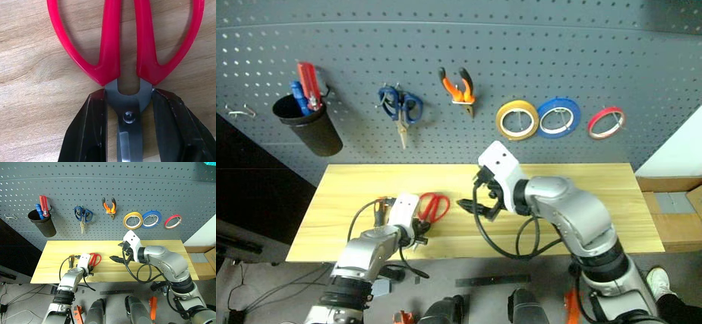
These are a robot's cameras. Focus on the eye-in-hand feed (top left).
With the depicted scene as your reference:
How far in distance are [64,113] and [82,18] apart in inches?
2.18

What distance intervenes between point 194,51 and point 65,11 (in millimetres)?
78

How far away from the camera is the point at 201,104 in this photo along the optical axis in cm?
10.7

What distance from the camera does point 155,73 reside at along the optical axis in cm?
10.4

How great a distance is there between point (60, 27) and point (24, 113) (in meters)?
0.052

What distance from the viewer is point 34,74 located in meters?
0.109

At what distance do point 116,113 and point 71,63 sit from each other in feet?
0.124

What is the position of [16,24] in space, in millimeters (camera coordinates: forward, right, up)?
(110, -53, 33)

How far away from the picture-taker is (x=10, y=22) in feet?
0.360

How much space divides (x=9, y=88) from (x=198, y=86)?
108 mm

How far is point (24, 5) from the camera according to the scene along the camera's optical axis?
0.110 meters

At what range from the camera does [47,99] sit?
108mm

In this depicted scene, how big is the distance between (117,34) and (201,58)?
51mm

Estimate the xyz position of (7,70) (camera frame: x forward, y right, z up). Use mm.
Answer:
(109, -57, 6)

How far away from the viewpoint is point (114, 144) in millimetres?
111

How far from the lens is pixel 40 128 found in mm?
108

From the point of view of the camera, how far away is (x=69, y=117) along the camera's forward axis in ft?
0.352

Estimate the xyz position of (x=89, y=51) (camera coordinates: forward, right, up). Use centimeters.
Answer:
(10.7, -1.0, 1.6)
